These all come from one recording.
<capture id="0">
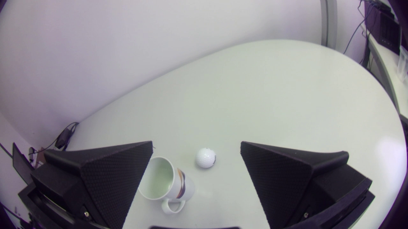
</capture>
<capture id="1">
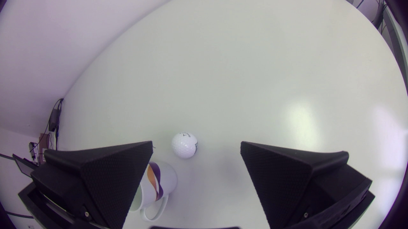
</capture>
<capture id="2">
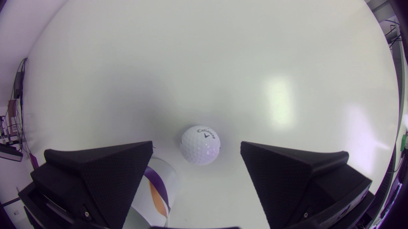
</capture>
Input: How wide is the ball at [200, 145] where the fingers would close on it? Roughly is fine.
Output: about 0.04 metres
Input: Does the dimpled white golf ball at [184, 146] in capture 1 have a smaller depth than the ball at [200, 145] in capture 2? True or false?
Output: false
